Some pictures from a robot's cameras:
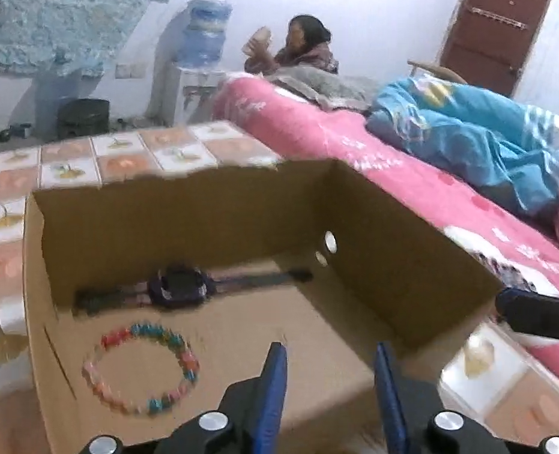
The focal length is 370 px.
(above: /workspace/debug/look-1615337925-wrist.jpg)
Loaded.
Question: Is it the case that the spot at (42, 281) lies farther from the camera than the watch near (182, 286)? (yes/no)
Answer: no

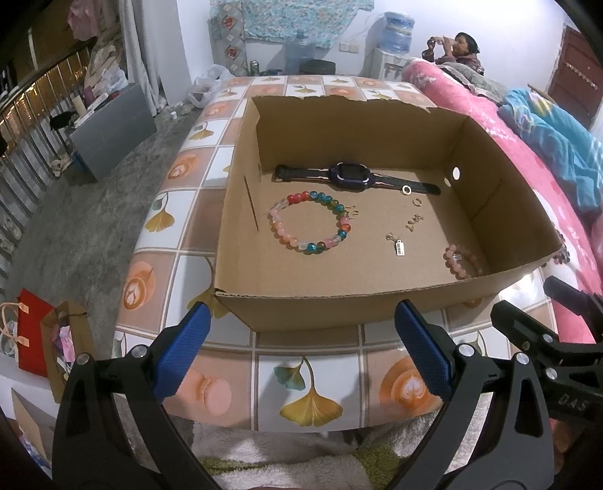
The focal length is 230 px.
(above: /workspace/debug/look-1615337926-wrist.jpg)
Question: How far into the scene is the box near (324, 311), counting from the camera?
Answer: 0.133 m

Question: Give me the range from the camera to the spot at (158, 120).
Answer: 1.326 m

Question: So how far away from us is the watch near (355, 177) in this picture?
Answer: 0.284 m

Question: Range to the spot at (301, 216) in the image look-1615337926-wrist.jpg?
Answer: 0.268 m

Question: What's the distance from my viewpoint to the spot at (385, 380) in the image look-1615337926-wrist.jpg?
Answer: 0.175 m

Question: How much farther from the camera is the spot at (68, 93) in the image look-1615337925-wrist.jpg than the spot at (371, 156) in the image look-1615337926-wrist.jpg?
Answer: 1.370 m

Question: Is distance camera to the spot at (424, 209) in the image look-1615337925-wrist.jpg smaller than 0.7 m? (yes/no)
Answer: yes

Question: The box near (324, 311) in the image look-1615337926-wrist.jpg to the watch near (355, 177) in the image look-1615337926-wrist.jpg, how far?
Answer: 0.201 m

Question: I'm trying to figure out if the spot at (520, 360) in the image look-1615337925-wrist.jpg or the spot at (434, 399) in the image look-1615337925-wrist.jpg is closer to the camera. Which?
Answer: the spot at (434, 399) in the image look-1615337925-wrist.jpg

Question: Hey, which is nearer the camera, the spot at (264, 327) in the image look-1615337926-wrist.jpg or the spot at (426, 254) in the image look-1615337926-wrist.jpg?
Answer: the spot at (264, 327) in the image look-1615337926-wrist.jpg

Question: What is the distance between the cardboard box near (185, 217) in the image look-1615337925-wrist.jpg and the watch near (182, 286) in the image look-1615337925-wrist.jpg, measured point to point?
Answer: 0.061 m

